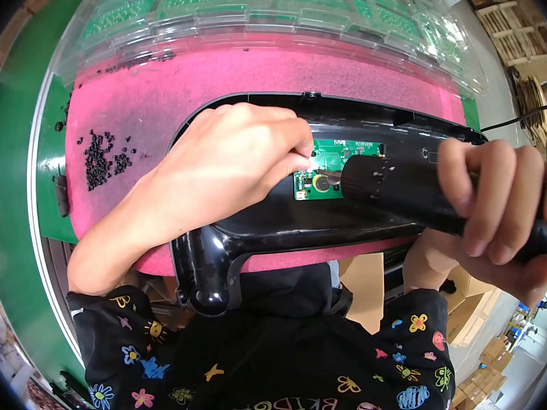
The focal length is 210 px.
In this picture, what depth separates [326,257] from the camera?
228mm

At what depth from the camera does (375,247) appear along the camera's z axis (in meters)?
0.23

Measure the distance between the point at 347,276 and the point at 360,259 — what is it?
0.07m

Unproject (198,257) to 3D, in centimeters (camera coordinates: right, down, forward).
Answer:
(-7.6, 5.3, 20.0)

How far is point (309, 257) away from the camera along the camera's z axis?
22.5 cm

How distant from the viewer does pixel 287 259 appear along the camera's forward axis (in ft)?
0.73

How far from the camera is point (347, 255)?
232 millimetres

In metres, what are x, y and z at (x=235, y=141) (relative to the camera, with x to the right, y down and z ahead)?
(-0.021, -0.035, 0.112)

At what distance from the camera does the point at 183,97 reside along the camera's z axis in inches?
7.44

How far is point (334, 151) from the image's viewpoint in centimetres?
20.6

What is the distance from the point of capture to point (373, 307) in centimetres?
51.4

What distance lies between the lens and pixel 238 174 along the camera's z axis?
11.8 cm

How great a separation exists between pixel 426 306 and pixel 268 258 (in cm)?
23.3

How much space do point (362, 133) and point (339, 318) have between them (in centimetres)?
30.6

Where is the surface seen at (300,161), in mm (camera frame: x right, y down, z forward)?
(22, -36, 174)
